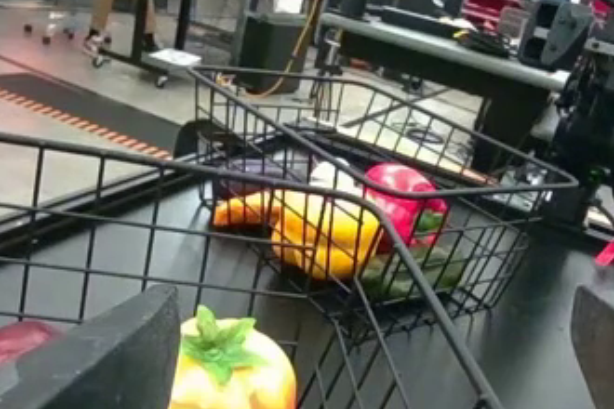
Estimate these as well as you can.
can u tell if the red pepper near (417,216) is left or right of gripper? right
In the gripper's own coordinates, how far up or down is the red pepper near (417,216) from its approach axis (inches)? 4.5 in down
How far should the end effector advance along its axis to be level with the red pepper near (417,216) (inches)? 13.5 in
